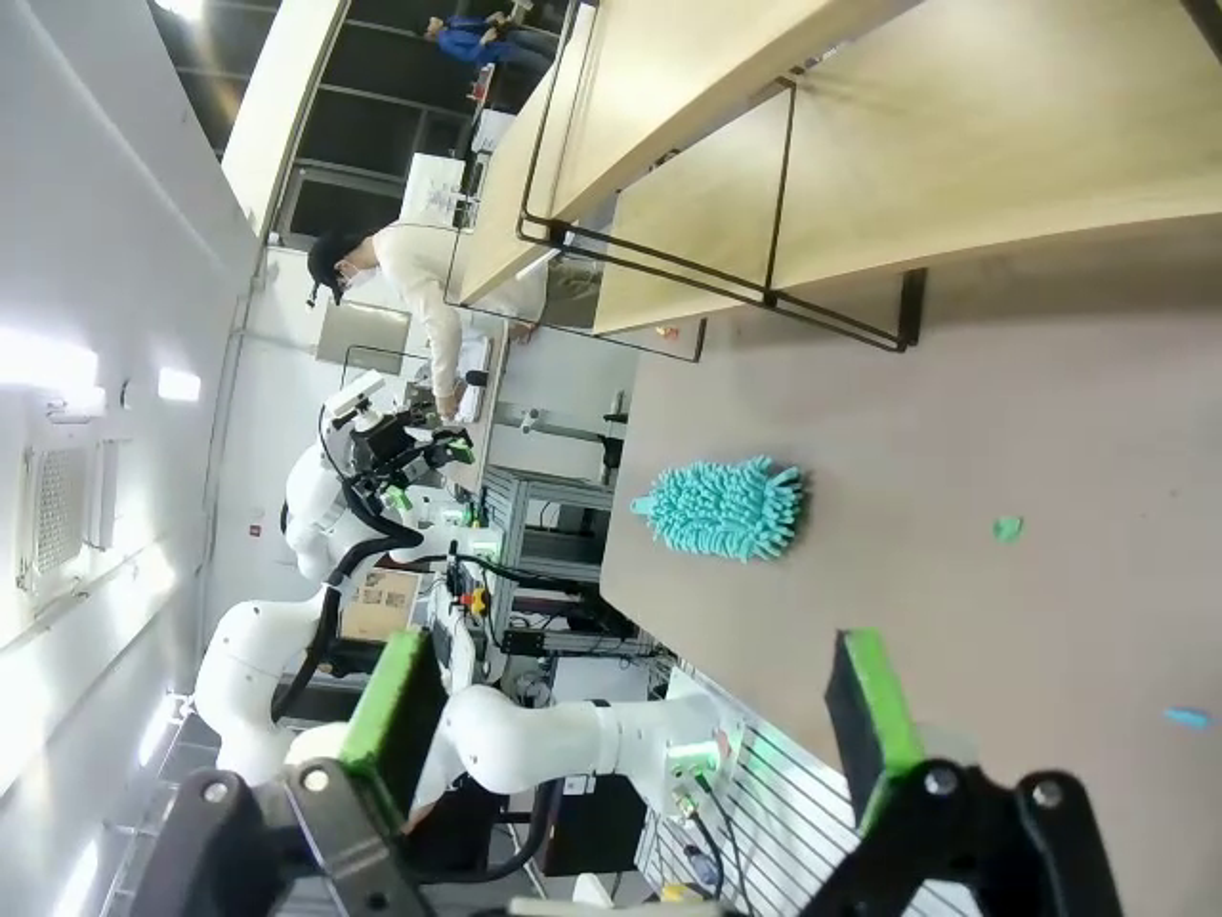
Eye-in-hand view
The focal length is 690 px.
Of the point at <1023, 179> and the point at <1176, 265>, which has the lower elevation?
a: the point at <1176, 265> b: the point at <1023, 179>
a

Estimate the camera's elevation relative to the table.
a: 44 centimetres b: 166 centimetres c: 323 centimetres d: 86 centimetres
a

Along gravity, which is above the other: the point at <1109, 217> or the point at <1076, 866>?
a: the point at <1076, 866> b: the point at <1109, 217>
a

